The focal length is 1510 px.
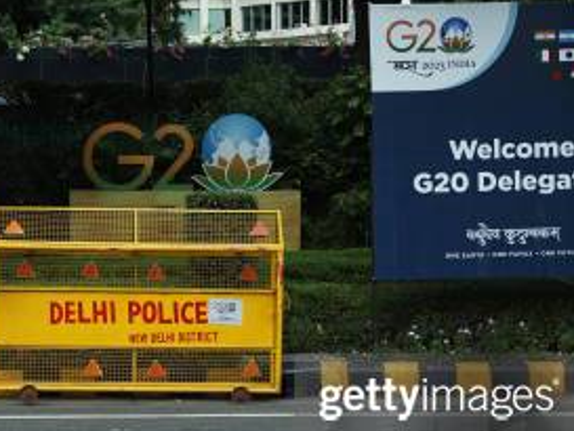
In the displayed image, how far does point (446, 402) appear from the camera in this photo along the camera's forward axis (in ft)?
35.1

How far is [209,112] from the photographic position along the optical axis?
2025 cm

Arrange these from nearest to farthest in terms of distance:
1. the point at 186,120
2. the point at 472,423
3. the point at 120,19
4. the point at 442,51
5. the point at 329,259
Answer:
1. the point at 472,423
2. the point at 442,51
3. the point at 329,259
4. the point at 186,120
5. the point at 120,19

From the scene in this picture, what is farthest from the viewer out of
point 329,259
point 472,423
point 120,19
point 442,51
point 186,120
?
point 120,19

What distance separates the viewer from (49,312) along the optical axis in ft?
35.3

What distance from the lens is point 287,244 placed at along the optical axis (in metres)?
18.0

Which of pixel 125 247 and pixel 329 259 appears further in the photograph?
pixel 329 259

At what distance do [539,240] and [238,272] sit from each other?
9.02 feet

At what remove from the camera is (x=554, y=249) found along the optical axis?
1226 cm

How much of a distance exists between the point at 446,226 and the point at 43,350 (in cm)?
344

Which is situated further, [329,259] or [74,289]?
[329,259]

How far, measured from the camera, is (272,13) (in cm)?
7079

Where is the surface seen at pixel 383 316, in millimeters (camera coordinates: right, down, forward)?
(767, 804, 12103)

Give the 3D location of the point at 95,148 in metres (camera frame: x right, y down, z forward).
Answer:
(-2.44, -0.86, 19.22)

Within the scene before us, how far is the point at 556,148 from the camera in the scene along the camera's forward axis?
12.3 metres

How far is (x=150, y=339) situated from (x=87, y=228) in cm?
91

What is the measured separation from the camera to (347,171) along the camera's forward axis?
63.6ft

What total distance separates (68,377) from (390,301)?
2.94 metres

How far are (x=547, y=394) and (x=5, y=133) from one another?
1068cm

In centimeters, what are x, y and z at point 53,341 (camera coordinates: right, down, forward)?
(-167, 90, 1075)

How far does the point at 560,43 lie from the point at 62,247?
4.34 metres

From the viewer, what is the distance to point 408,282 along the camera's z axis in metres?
13.1
